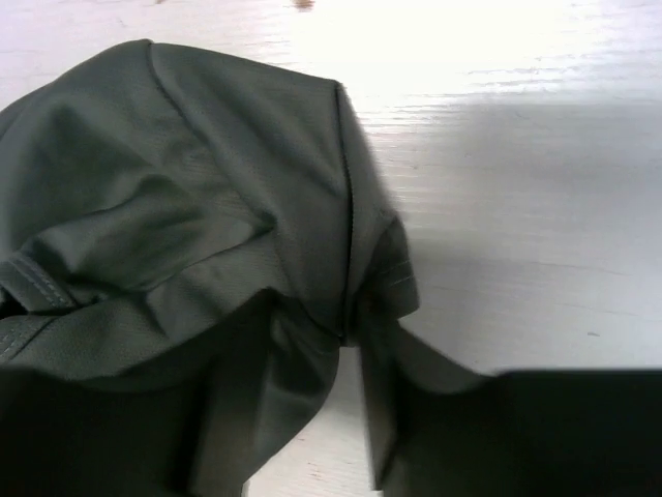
What's the range from the camera to the spot at pixel 544,134?
Answer: 124 mm.
Distance from camera: which is greater, the spot at pixel 35,308 or the spot at pixel 196,346?
Answer: The spot at pixel 35,308.
dist the spot at pixel 599,108 to the spot at pixel 531,96?
Answer: 19 mm.
Need depth of the spot at pixel 531,96 from the camera.
Answer: 122 mm.
What's the camera depth reading for the spot at pixel 631,175?
Answer: 120 mm.
What's the camera's distance to the spot at pixel 599,108?
Answer: 117 mm.
What distance separates the spot at pixel 196,346 from the spot at pixel 510,229?
Answer: 105 mm.
Work out how far the spot at pixel 510,229 is from the camera's viewpoint.
Answer: 135 mm.
